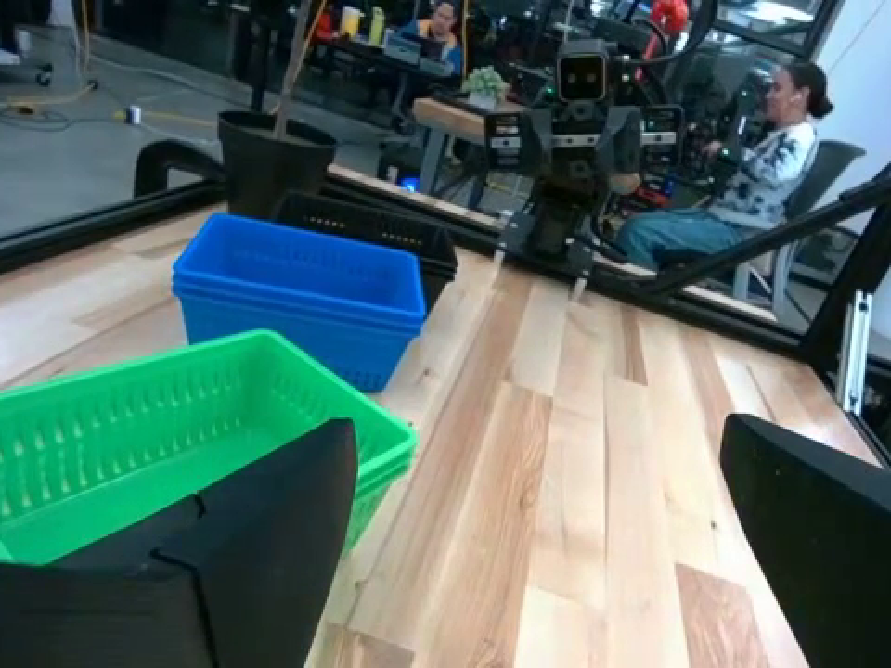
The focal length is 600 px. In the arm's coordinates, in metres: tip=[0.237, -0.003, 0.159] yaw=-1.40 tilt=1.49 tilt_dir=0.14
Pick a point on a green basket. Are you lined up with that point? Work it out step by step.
Green basket: at (47, 462)
Where the gripper would land if lowered straight down: below the picture
Error right in the picture ≈ -0.161 m
Error up in the picture ≈ 0.117 m
Picture right, in the arm's axes = (cos(yaw), sin(yaw)) = (cos(-1.40), sin(-1.40)) = (0.170, -0.985)
Picture up, in the arm's axes = (-sin(yaw), cos(yaw)) = (0.985, 0.170)
Move = error right × picture right + error up × picture up = -0.161 × (0.170, -0.985) + 0.117 × (0.985, 0.170) = (0.088, 0.178) m
New position = tip + move = (0.237, -0.003) + (0.088, 0.178) = (0.325, 0.175) m
Distance to move = √(0.088² + 0.178²) = 0.199 m
Lined up (within 0.02 m)? 0.199 ≥ 0.02, so no
